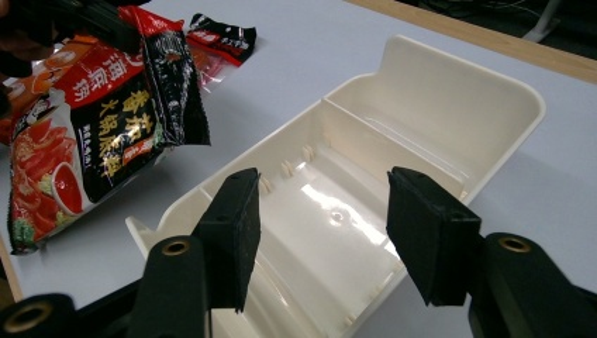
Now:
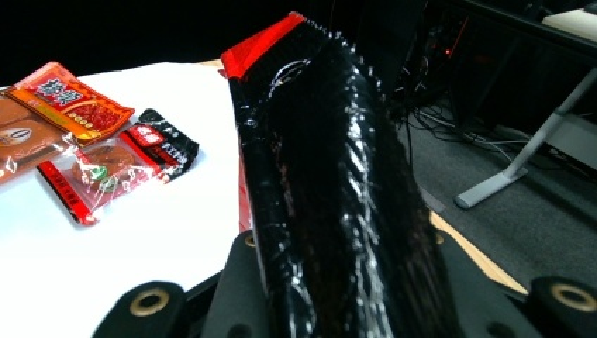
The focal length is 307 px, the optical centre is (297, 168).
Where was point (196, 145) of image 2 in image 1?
[252, 30]
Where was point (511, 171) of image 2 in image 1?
[542, 25]
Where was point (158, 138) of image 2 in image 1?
[215, 36]
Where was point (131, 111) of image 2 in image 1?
[181, 22]
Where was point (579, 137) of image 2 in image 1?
out of view
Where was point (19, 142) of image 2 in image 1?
hidden
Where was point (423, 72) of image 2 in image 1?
out of view
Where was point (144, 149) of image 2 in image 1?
[209, 46]
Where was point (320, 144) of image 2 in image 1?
moved
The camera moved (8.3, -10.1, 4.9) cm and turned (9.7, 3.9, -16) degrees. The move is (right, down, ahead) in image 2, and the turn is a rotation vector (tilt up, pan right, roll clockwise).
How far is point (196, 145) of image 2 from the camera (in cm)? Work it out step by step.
Match in image 1: (252, 30)
Lens distortion: small
Corrected for the turn = (252, 30) rotated by (-9.7, -3.9, 16) degrees = (265, 78)
Parallax in x = 265 - 196 = 69 px
Pixels from centre = 265 - 297 = -32 px
Depth = (focal length * move right - pixels from centre * move ahead) / parallax = (307 * 8.3 - (-32) * 4.9) / 69 = (2548.1 - (-156.8)) / 69 = 2704.9 / 69 = 39.2 cm
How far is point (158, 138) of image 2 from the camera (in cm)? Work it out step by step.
Match in image 1: (215, 36)
Lens distortion: small
Corrected for the turn = (215, 36) rotated by (-9.7, -3.9, 16) degrees = (229, 73)
Parallax in x = 229 - 158 = 71 px
Pixels from centre = 229 - 297 = -68 px
Depth = (focal length * move right - pixels from centre * move ahead) / parallax = (307 * 8.3 - (-68) * 4.9) / 71 = (2548.1 - (-333.2)) / 71 = 2881.3 / 71 = 40.6 cm
